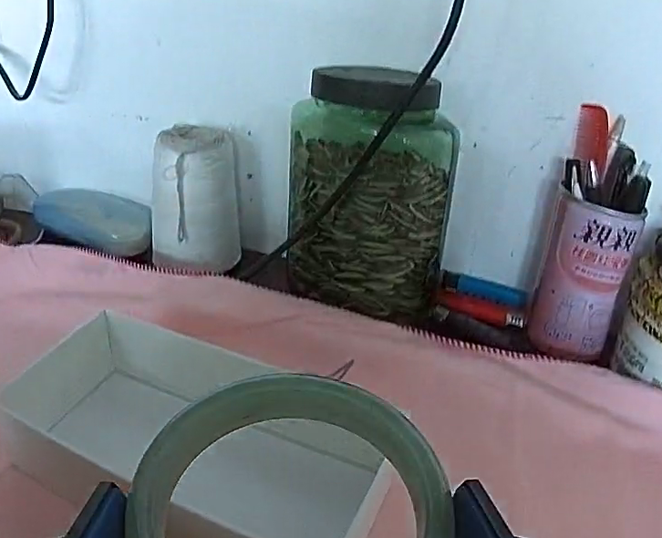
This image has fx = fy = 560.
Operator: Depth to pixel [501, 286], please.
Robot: Depth: 0.433 m.
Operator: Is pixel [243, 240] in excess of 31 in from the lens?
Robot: no
